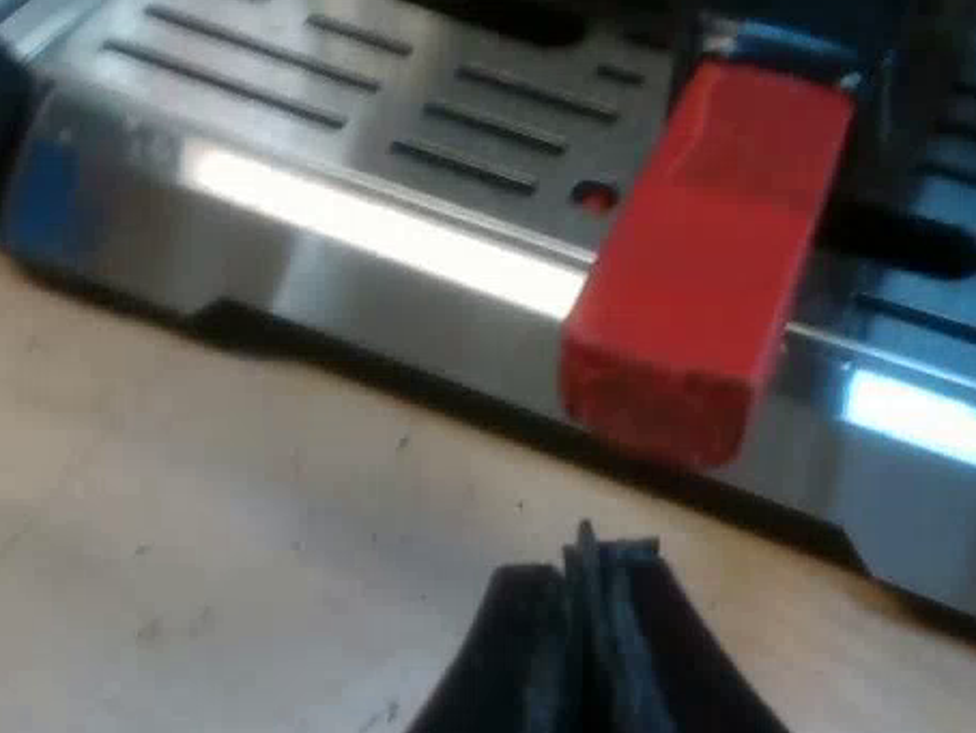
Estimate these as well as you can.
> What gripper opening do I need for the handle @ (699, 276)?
0.021 m
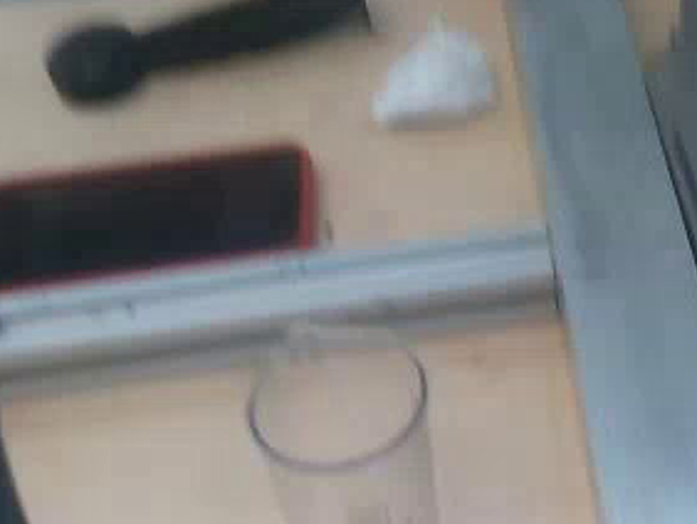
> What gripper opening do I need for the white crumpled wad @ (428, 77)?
0.052 m
